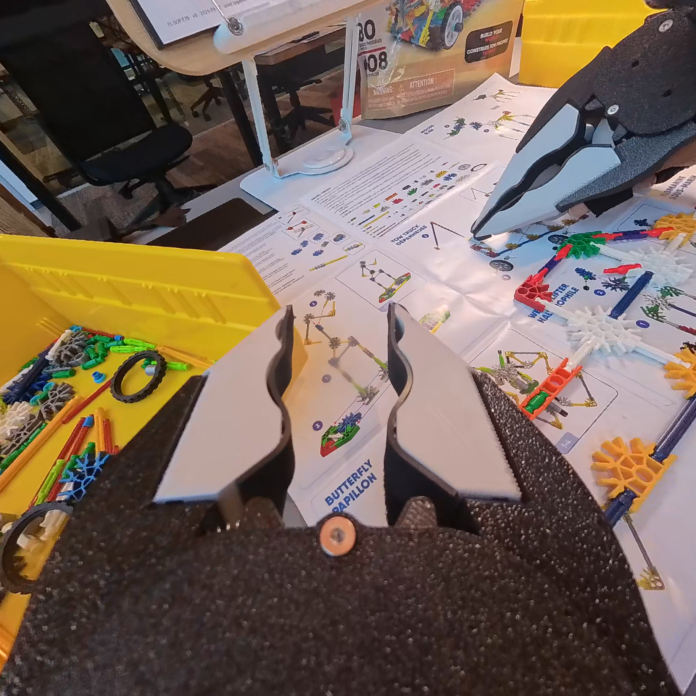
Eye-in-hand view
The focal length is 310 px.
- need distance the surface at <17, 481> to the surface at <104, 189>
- 339 centimetres
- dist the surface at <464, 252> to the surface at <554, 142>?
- 9 centimetres
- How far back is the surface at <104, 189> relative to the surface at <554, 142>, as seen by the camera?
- 240 centimetres
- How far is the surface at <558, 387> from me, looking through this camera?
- 18 centimetres
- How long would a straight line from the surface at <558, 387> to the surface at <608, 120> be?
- 19 centimetres
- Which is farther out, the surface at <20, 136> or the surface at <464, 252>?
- the surface at <20, 136>
